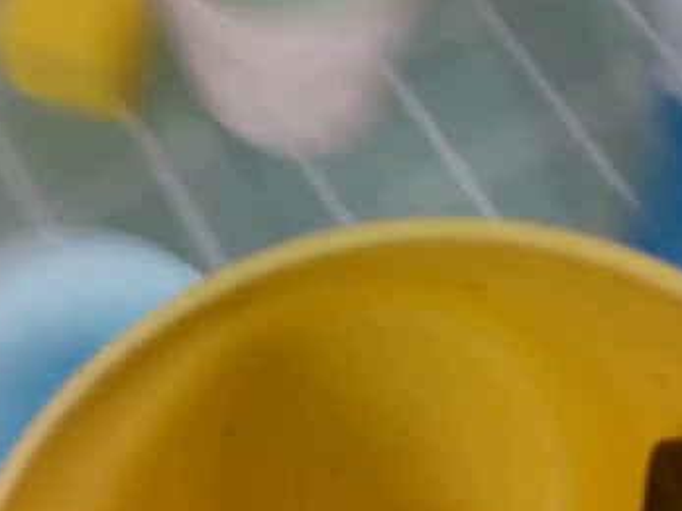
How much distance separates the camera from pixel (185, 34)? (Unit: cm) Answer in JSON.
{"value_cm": 31.8}

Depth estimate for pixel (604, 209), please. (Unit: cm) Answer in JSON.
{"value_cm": 38.6}

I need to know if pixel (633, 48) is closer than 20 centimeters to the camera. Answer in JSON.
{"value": false}

